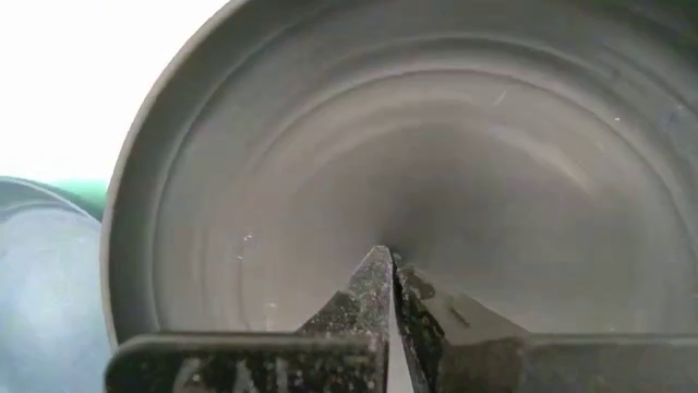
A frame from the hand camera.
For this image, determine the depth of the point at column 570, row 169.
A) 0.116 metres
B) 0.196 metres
A
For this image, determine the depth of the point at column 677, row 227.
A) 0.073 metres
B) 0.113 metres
B
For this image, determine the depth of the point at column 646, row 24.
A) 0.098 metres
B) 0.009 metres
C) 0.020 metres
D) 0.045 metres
A
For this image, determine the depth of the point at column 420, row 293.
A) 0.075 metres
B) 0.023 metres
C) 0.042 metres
A
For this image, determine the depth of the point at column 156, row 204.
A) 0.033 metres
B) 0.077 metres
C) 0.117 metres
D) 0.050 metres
C
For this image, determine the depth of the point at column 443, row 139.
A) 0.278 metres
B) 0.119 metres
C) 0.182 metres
B
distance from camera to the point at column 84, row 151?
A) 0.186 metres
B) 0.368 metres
A
